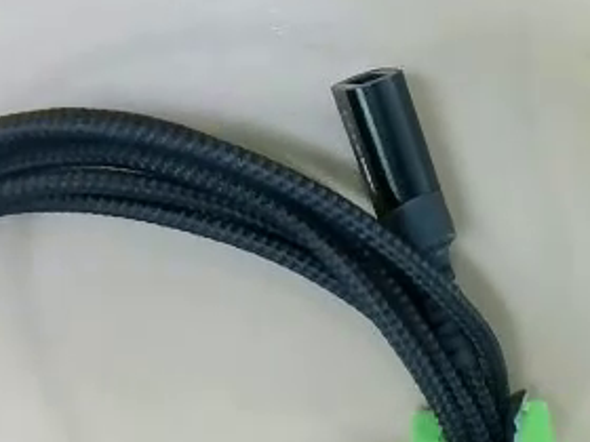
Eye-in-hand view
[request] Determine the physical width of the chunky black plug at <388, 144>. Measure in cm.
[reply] 1.2cm
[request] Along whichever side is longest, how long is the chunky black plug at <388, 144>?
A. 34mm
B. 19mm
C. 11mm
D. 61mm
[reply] A
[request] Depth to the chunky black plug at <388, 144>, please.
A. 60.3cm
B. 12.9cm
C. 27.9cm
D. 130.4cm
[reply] B
